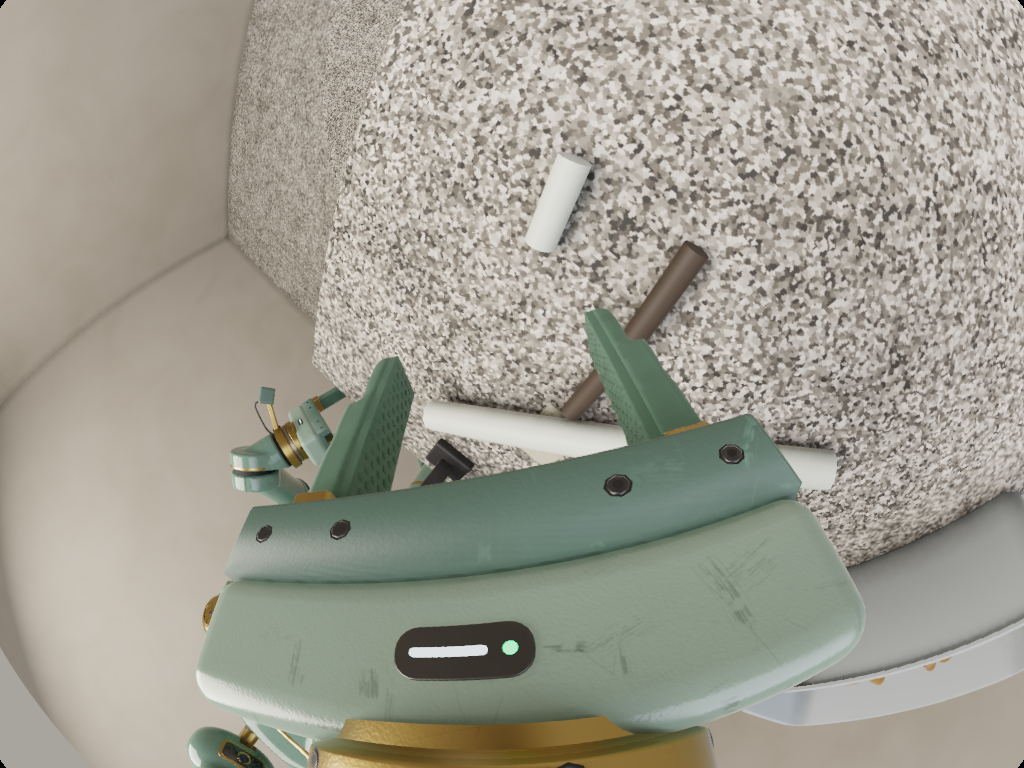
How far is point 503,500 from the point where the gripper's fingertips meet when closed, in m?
0.096

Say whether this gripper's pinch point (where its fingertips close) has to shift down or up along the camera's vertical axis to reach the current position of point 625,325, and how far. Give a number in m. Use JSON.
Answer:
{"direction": "up", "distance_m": 0.034}

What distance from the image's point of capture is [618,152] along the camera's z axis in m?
0.213

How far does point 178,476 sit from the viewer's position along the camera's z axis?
1200 mm

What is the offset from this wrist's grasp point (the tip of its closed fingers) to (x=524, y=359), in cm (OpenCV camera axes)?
(1.9, -1.1, 20.9)

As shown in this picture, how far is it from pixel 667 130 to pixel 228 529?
183.2 centimetres

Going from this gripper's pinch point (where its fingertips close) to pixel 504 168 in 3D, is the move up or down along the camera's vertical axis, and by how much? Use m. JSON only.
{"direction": "up", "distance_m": 0.149}

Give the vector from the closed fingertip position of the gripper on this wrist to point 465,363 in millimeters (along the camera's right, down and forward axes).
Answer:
(-42, -10, 249)

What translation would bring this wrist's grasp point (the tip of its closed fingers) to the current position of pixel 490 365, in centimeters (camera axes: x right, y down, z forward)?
(-1.5, -0.7, 23.4)

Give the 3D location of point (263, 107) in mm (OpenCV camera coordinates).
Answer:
(-1150, -1280, 1178)

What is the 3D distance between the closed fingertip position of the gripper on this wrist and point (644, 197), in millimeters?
165

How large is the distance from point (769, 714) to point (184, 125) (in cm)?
276.6

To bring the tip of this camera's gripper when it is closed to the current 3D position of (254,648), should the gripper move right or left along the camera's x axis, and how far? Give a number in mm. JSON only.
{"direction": "left", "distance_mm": 35}

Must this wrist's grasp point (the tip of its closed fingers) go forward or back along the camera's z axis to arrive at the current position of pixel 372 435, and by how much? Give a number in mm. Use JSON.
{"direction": "back", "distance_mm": 41}

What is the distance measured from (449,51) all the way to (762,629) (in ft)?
1.103

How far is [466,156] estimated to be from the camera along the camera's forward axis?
260 mm

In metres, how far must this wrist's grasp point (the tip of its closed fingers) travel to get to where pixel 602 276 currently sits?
0.160

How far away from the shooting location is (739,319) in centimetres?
24.2

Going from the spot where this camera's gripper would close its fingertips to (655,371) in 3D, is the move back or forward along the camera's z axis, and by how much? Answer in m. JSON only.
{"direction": "back", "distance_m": 0.050}

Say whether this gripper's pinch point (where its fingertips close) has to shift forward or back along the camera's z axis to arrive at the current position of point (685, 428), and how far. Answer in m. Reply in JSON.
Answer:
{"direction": "back", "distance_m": 0.073}
